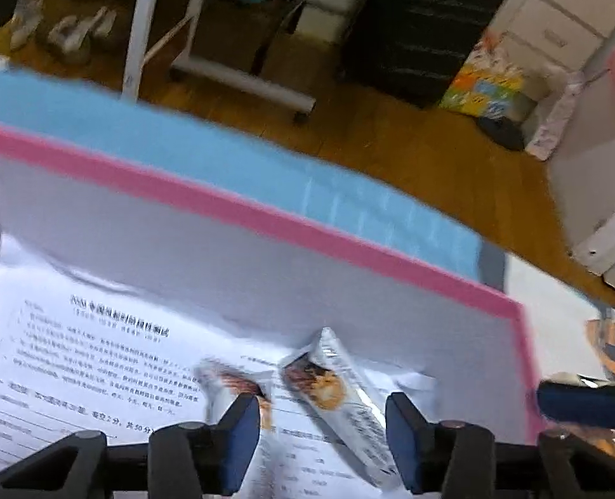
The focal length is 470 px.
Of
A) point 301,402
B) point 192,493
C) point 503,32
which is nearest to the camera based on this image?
point 192,493

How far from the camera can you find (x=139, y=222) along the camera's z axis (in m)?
0.202

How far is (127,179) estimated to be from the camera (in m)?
0.185

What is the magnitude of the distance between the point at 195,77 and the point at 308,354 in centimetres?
105.6

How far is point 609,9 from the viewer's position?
1.230 meters

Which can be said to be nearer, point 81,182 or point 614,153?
point 81,182

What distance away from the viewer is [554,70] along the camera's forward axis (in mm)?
1433

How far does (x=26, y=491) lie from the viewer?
2.46 inches

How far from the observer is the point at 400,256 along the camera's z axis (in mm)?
210

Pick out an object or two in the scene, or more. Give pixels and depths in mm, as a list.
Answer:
- printed sheet (70, 371): 211 mm
- pink-rimmed box (247, 206): 193 mm

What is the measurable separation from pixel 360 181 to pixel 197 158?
14.1cm

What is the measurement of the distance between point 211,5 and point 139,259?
1.387 metres

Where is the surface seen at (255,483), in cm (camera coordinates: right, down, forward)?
(-2.7, 11.7, 21.7)

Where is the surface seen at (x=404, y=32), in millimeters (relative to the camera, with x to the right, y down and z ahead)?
(270, -626, 1234)

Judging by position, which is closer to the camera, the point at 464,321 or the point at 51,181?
the point at 51,181

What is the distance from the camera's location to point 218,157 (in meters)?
0.360

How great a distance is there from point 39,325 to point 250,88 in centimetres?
100.8

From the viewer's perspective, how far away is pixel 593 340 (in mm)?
392
